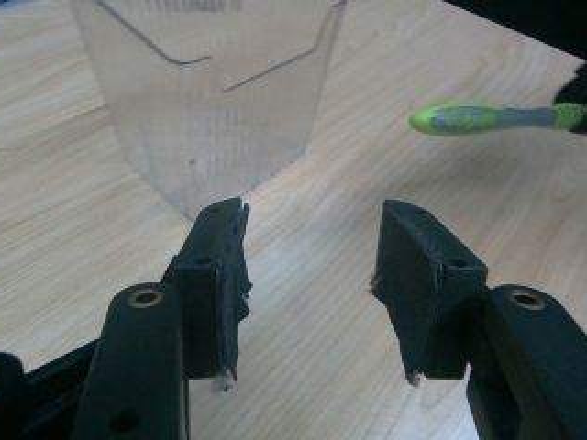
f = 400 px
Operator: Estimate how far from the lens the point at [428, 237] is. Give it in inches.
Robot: About 3in from the camera.
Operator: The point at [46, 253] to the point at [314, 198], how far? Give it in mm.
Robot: ~160mm
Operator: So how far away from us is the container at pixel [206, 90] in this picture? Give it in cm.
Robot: 17cm, roughly.
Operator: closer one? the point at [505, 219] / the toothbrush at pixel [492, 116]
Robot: The toothbrush at pixel [492, 116] is nearer the lens.
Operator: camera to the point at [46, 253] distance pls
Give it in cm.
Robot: Roughly 21cm.
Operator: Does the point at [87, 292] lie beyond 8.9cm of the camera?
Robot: Yes
